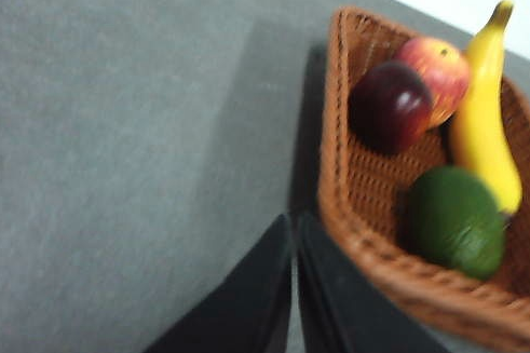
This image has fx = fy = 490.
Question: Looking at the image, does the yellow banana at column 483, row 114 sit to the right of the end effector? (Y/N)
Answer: Y

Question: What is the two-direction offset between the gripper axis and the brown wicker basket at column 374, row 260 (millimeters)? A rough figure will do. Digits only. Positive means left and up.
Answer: [-35, -73]

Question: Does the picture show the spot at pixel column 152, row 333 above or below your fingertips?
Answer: below

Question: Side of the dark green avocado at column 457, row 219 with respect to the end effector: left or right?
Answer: right

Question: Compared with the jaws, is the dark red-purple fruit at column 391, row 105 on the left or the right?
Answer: right

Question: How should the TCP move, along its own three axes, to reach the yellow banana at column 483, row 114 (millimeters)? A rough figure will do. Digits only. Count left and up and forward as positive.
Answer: [-154, -75, 275]

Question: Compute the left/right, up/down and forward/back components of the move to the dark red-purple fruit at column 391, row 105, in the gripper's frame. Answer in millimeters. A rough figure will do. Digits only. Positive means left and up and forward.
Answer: [-68, -48, 225]

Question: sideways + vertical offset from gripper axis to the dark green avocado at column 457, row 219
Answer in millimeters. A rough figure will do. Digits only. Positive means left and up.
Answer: [-90, -84]

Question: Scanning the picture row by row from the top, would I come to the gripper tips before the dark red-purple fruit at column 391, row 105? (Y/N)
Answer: N

